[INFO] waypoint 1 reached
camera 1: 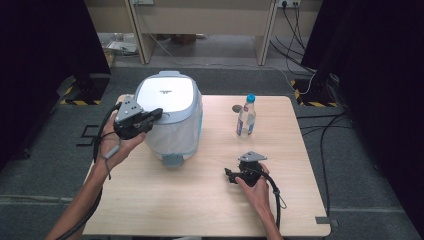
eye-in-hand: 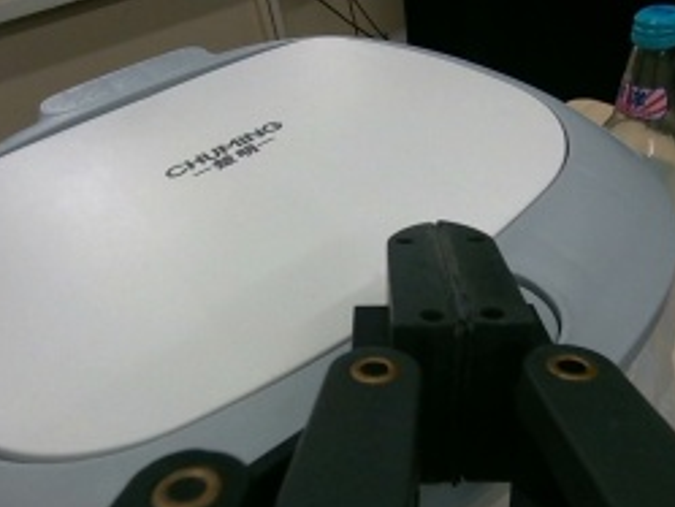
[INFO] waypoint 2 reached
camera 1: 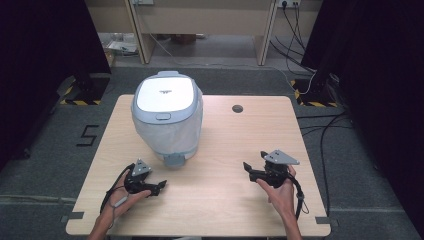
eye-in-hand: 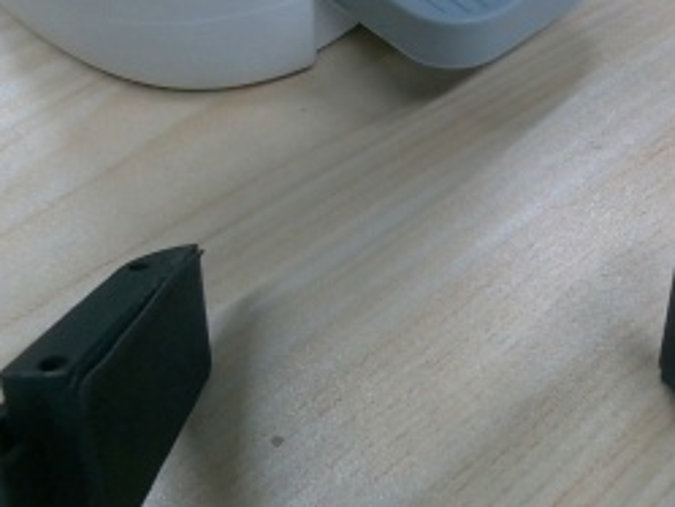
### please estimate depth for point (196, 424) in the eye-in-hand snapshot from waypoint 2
105 millimetres

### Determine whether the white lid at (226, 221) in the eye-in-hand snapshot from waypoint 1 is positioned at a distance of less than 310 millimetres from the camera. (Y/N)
Y

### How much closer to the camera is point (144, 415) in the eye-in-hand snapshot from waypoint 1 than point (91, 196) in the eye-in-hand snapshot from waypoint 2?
37 millimetres

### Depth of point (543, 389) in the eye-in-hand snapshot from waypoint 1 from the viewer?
66 millimetres

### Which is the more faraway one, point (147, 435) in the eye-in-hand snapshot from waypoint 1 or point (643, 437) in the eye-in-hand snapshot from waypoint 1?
point (147, 435) in the eye-in-hand snapshot from waypoint 1

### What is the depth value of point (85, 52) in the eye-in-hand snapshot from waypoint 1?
1416 millimetres

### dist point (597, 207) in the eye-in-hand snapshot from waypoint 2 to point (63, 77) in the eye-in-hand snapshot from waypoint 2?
128 millimetres

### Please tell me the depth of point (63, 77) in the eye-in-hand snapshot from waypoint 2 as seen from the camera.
146 millimetres

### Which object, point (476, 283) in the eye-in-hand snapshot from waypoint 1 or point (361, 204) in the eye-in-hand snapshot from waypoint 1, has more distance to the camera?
point (361, 204) in the eye-in-hand snapshot from waypoint 1

